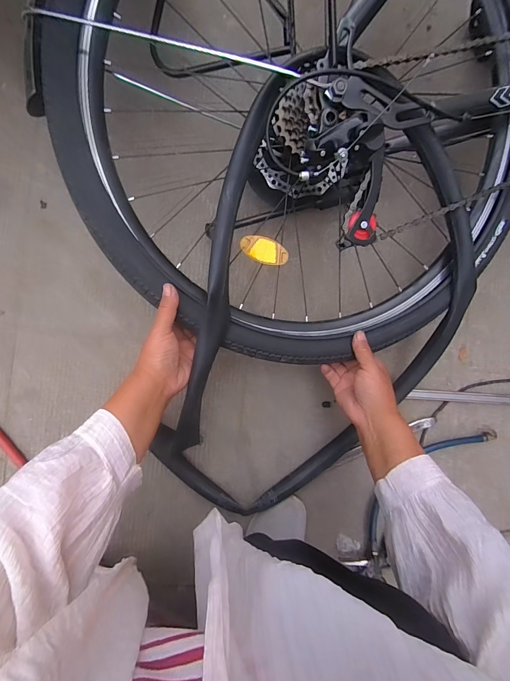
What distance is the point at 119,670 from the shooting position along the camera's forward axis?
19.7 cm

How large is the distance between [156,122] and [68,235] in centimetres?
25.5

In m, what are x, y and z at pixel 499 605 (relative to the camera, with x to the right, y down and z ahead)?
(0.193, 0.208, 0.249)

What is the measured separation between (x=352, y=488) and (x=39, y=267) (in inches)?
26.86

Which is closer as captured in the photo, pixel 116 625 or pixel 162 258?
pixel 116 625

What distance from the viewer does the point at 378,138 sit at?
344 mm

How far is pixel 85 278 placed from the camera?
559 mm

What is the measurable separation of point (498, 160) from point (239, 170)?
0.374 meters

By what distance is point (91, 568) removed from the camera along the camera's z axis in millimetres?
278

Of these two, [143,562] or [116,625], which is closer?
[116,625]

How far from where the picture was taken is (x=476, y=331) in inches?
23.01

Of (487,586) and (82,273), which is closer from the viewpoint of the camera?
(487,586)

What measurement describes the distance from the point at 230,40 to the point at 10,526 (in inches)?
31.03

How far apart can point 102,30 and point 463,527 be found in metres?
0.655

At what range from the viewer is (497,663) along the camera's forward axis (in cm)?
21.1

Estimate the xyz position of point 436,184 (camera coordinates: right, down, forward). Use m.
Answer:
(0.246, -0.210, 0.427)

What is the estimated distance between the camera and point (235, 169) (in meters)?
0.387

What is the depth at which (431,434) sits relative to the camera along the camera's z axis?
583mm

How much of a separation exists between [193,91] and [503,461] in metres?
0.879

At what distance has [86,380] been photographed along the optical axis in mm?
560

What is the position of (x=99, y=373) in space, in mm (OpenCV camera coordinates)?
(-275, 59, 560)

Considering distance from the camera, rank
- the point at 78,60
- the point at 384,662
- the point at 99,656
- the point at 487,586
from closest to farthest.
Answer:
the point at 384,662
the point at 99,656
the point at 487,586
the point at 78,60

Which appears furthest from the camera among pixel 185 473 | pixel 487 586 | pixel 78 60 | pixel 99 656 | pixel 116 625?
pixel 185 473
